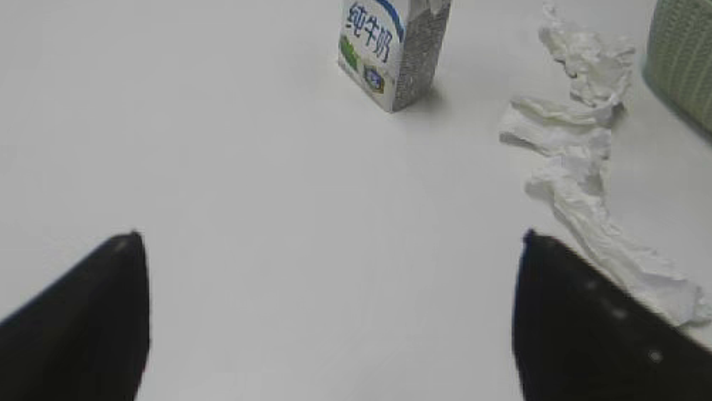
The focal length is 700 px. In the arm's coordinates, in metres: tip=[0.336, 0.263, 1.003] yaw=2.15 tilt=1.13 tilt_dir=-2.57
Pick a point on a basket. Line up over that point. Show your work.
Basket: at (708, 44)
Where the gripper would land: below the picture
Offset right in the picture ~ 0.243 m
Offset up in the picture ~ 0.270 m
Picture right, in the arm's axes = (cos(yaw), sin(yaw)) = (cos(2.15), sin(2.15)) = (-0.547, 0.837)
Picture up, in the arm's axes = (-sin(yaw), cos(yaw)) = (-0.837, -0.547)
Move = offset right * picture right + offset up * picture up = 0.243 * (-0.547, 0.837) + 0.270 * (-0.837, -0.547) = (-0.359, 0.056) m
New position = tip + move = (0.336, 0.263) + (-0.359, 0.056) = (-0.023, 0.319) m
Length of the move = sqrt((-0.359)**2 + 0.056**2) = 0.363 m
Lined up already (within 0.02 m)? 0.363 >= 0.02, so no
